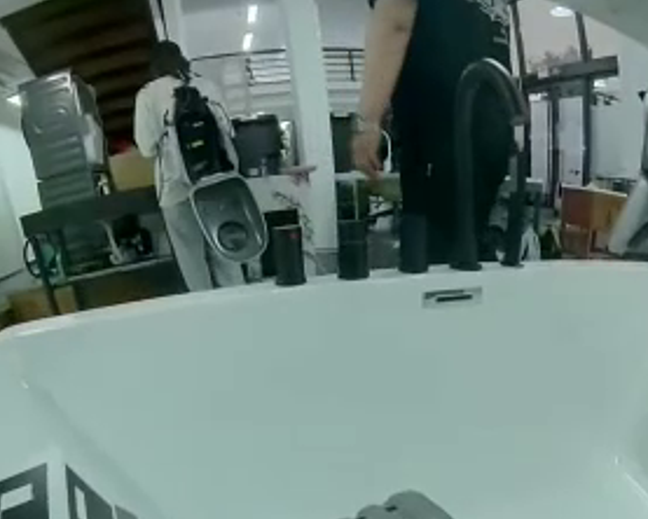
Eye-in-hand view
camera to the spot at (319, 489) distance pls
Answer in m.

Somewhere near 0.529m.

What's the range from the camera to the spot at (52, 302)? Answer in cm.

The depth is 189.8cm.

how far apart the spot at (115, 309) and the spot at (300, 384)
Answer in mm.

Around 306mm.

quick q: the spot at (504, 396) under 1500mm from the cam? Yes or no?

yes

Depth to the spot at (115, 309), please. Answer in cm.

Estimated at 46.4cm.

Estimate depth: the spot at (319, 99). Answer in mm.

About 2638mm.

